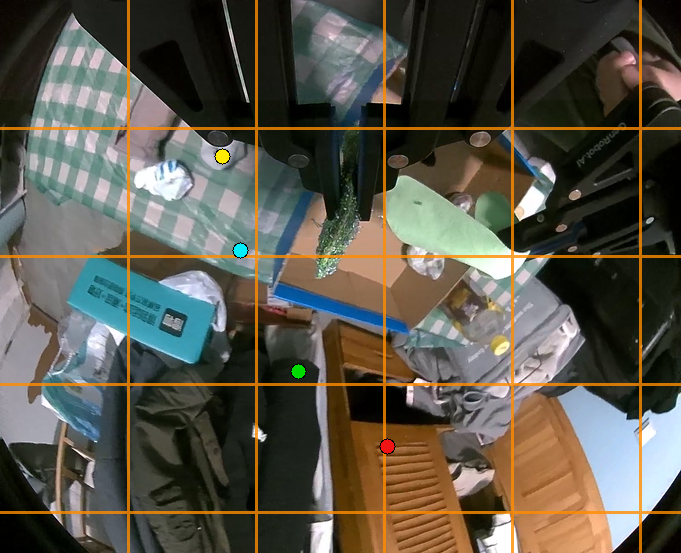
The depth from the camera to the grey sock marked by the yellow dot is 0.286 m.
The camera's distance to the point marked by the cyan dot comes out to 0.369 m.
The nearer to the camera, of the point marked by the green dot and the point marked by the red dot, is the point marked by the green dot.
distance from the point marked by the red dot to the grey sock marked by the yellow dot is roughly 0.806 m
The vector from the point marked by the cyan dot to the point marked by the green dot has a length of 0.329 m.
